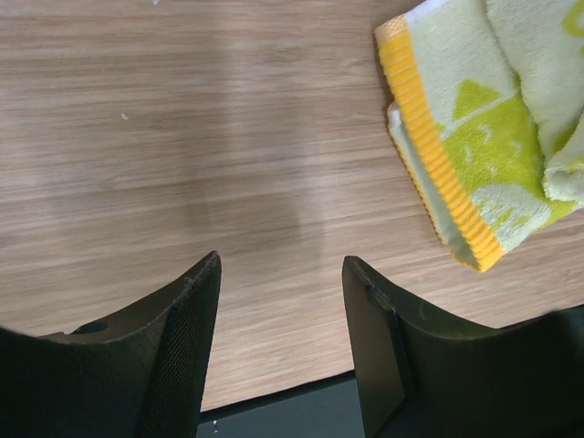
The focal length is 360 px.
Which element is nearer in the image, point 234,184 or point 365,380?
point 365,380

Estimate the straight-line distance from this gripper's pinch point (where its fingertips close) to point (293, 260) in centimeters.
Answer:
3.0

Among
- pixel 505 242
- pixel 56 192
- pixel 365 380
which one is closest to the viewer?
pixel 365 380

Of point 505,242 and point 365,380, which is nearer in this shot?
point 365,380

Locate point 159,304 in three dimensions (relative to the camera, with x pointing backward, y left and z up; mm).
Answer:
(-92, 34, -22)

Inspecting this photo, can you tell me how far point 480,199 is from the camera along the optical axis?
179 mm

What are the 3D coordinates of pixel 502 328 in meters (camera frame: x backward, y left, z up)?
(-0.244, -0.144, -0.074)

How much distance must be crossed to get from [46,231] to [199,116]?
0.249ft

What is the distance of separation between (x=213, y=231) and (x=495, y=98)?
0.151m

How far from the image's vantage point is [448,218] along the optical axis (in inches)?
7.37

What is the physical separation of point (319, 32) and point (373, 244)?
0.344ft

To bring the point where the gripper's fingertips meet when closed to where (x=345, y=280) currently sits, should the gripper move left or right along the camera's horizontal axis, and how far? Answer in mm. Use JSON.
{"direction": "right", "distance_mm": 25}

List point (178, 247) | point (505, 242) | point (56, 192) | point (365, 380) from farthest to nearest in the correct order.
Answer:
point (505, 242) → point (178, 247) → point (56, 192) → point (365, 380)

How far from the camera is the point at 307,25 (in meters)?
0.146

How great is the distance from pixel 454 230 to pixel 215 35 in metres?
0.148

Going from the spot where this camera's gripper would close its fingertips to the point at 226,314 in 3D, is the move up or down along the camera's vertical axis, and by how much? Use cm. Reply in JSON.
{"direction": "down", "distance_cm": 2.8}

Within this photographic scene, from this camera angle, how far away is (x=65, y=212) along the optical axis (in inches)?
5.54

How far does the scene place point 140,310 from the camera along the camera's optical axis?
0.088 m

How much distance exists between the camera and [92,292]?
15.4 centimetres

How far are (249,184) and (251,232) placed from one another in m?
0.023

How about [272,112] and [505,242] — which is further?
[505,242]

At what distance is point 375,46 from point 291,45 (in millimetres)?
39

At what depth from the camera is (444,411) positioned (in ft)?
0.205

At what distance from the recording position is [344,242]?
184mm

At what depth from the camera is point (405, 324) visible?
0.078 m

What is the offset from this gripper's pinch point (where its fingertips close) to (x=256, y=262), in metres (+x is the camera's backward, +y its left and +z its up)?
(-0.024, 0.014, -0.002)

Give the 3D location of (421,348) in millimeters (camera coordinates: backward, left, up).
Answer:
(-67, -24, -24)
